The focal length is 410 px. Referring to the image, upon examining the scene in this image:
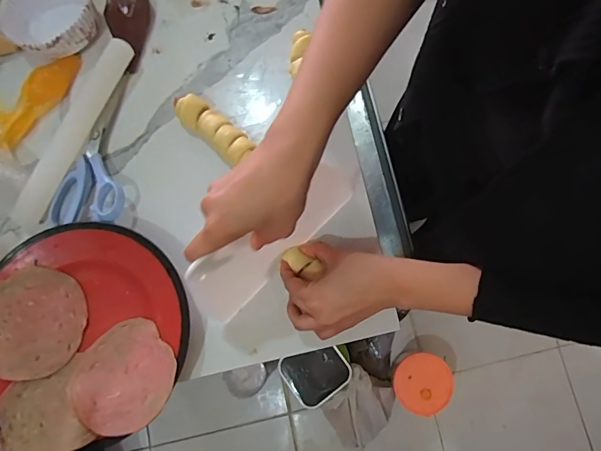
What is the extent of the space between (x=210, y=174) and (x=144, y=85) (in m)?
0.126

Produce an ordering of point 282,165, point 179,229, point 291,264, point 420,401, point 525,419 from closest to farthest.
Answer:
point 282,165
point 291,264
point 179,229
point 420,401
point 525,419

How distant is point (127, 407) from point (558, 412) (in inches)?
48.56

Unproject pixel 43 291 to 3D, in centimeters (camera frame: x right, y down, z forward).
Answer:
(-26.1, 6.8, 45.0)

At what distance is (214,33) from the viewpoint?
19.90 inches

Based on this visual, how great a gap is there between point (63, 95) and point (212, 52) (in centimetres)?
17.7

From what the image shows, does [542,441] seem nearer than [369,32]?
No

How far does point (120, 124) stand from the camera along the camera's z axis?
48.8cm

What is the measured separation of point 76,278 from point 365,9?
38.2 cm

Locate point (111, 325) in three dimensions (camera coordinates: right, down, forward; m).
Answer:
(-0.194, 0.104, 0.449)

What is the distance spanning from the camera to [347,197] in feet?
1.475

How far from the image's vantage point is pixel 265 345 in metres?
0.432

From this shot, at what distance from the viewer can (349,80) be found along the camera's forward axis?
0.310m

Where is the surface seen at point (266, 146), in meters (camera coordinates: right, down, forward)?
(-0.024, -0.057, 0.301)

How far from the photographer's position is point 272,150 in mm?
300

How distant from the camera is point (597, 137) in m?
0.202

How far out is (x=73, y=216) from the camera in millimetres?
475

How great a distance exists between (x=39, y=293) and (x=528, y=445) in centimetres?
127.7

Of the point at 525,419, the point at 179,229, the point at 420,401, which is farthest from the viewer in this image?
the point at 525,419

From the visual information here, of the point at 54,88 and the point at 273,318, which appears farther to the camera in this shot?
the point at 54,88

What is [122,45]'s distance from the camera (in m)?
0.484

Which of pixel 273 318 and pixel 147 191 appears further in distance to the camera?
pixel 147 191

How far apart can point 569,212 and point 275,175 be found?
201 mm
